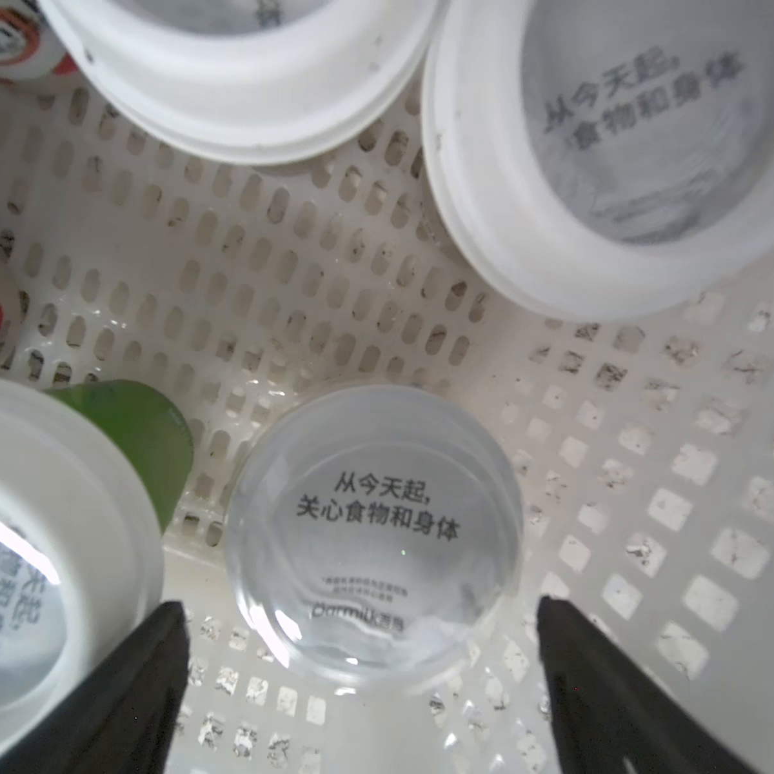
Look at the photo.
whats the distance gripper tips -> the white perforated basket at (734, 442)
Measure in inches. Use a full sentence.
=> The distance separating the white perforated basket at (734, 442) from the fingertips is 3in.
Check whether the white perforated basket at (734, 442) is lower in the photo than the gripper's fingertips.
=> No.
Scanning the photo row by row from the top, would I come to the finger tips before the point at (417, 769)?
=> Yes.
